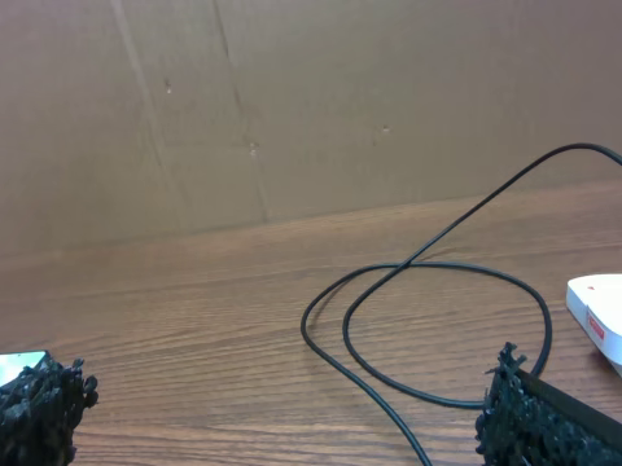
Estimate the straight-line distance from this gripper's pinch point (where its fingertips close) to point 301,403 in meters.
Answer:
0.253

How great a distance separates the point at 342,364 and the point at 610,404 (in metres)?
0.184

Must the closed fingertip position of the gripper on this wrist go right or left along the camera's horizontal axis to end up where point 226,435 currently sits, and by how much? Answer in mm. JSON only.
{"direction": "left", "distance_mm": 58}

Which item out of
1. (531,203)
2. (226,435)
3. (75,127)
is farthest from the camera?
(75,127)

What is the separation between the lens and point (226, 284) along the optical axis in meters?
0.513

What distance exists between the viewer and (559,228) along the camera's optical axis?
487 mm

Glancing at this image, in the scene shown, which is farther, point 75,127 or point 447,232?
point 75,127

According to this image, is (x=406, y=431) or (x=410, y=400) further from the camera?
(x=410, y=400)

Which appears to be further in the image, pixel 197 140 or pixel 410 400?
pixel 197 140

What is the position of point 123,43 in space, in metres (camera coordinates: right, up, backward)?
(-0.262, 0.266, -0.570)

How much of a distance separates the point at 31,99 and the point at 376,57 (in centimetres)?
52.0

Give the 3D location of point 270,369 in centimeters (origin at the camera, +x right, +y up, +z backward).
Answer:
(-3.6, -11.9, -36.6)

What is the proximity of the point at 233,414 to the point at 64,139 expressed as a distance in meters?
0.541

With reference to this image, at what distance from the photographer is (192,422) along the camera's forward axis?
12.88 inches

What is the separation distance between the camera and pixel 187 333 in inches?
17.13

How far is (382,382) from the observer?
0.332 m

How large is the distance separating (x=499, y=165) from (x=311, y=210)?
0.882ft

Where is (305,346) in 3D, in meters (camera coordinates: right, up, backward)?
(-0.006, -0.104, -0.386)

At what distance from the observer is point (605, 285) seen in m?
0.349

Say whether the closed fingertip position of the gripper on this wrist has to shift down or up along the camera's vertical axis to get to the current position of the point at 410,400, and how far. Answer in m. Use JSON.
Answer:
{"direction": "down", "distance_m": 0.089}

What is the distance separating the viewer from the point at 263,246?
1.926ft

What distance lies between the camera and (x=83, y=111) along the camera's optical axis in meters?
0.618

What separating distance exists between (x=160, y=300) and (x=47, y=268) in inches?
11.57

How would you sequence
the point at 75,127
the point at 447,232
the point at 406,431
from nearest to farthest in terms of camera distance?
the point at 406,431, the point at 447,232, the point at 75,127

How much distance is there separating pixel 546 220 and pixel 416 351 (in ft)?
0.874

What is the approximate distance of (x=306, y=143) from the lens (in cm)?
60.2

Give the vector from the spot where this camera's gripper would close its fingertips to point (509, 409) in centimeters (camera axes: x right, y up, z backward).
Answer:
(4.7, -0.2, 0.6)
